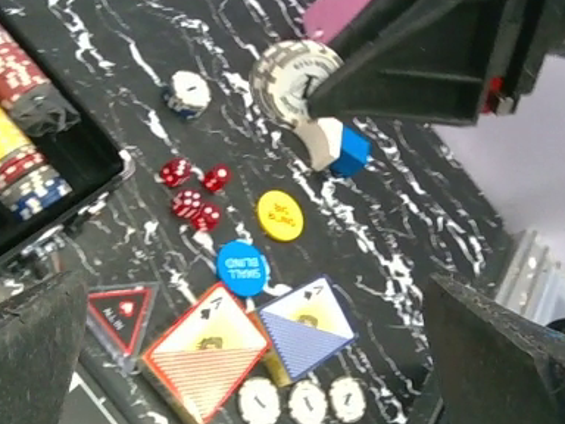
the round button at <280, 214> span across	50 mm.
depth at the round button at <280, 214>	548 mm.
